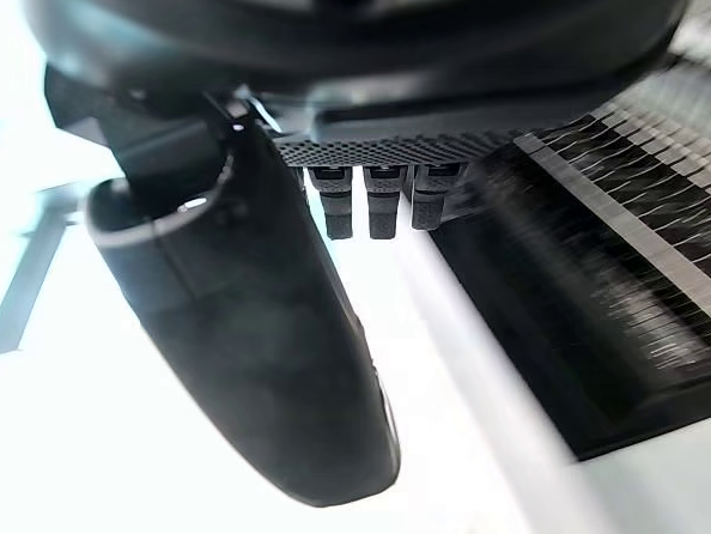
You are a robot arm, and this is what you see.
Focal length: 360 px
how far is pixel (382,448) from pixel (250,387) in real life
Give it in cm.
Around 3.4 cm.
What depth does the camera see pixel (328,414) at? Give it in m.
About 0.068 m from the camera.
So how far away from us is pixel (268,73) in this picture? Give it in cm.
The depth is 4.5 cm.
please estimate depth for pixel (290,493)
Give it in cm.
It's 7.6 cm away.
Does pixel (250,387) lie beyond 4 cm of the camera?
Yes
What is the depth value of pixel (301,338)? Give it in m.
0.061 m from the camera.
